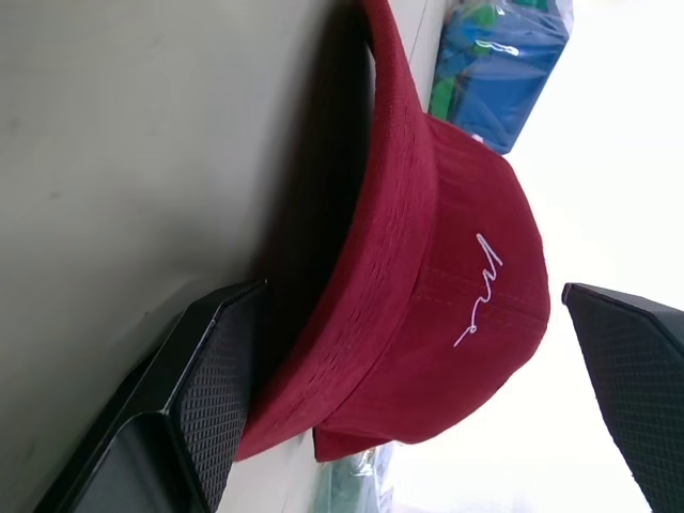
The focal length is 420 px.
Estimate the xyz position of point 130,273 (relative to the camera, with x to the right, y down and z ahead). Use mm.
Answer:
(-35, 3, 71)

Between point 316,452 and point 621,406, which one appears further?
point 316,452

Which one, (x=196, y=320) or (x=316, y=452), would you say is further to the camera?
(x=316, y=452)

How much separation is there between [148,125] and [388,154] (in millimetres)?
46

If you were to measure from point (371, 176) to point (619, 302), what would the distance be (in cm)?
5.3

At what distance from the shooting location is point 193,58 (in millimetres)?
75

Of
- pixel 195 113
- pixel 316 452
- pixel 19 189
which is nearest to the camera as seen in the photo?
pixel 19 189

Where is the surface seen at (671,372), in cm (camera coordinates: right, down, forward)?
(5.3, 1.8, 6.6)

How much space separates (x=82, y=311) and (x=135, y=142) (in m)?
0.028

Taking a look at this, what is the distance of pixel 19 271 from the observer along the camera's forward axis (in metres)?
0.054

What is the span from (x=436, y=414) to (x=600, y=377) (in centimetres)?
12.9

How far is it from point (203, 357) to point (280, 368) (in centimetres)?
2.2

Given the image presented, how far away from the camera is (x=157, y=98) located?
7.0cm

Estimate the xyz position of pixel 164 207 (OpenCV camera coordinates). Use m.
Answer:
(-0.031, -0.009, 0.075)

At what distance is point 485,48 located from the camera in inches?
15.24

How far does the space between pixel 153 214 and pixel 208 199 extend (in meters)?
0.015

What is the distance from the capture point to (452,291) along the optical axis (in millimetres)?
170

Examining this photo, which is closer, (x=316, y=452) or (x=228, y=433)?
(x=228, y=433)

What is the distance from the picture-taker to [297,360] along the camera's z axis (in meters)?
0.083

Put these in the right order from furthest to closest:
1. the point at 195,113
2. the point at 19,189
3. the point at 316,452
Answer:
the point at 316,452, the point at 195,113, the point at 19,189

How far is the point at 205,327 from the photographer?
0.069m

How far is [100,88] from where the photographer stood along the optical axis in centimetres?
6.1

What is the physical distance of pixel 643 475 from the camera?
70 millimetres
